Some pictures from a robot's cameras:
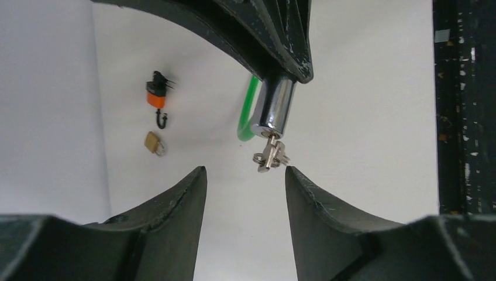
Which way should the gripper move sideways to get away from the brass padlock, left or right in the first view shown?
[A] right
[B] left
A
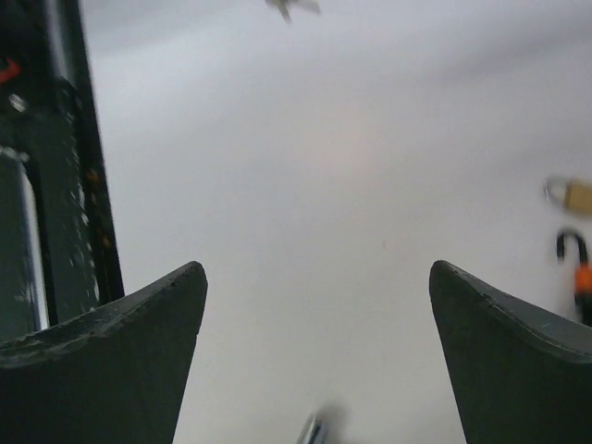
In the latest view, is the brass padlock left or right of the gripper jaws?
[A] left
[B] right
B
